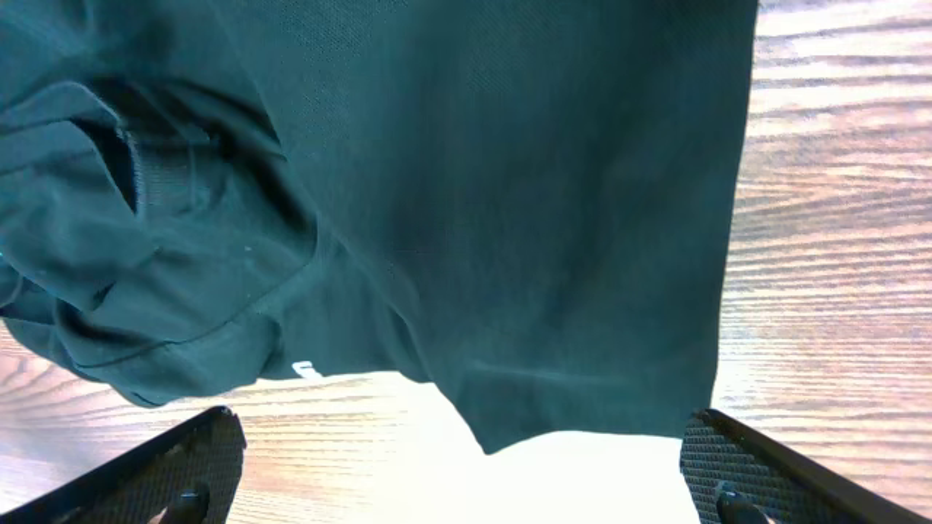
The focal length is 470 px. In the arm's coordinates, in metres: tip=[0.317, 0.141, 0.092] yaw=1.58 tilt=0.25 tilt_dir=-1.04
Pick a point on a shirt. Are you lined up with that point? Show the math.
Shirt: at (481, 189)
Going straight down, the gripper lands at: (515, 236)
Gap right in the image ≈ -0.013 m
Gap up in the image ≈ 0.015 m
Image right, in the arm's axes = (cos(yaw), sin(yaw)) = (cos(1.58), sin(1.58)) = (-0.009, 1.000)
Image up, in the arm's axes = (-sin(yaw), cos(yaw)) = (-1.000, -0.009)
Move = gap right × image right + gap up × image up = -0.013 × (-0.009, 1.000) + 0.015 × (-1.000, -0.009) = (-0.015, -0.013) m
New position = tip + move = (0.317, 0.141) + (-0.015, -0.013) = (0.302, 0.128) m
Length of the move = √((-0.015)² + (-0.013)²) = 0.01985 m
Lined up (within 0.02 m)? 0.01985 < 0.02, so yes
